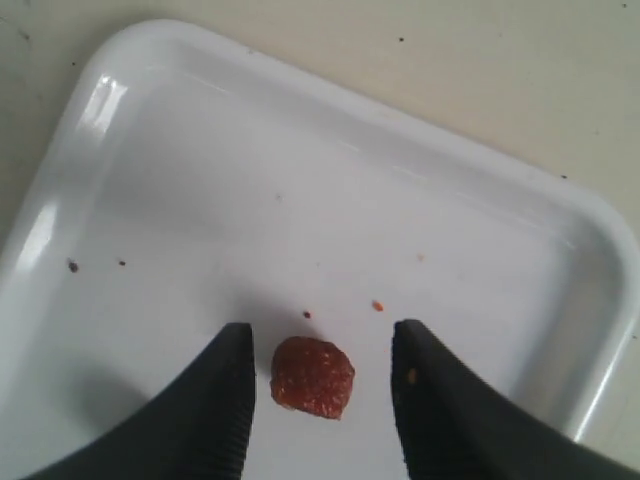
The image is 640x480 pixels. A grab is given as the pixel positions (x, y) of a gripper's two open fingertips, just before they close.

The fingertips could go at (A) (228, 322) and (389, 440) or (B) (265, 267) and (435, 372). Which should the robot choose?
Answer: A

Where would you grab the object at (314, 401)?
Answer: [[302, 435], [326, 303]]

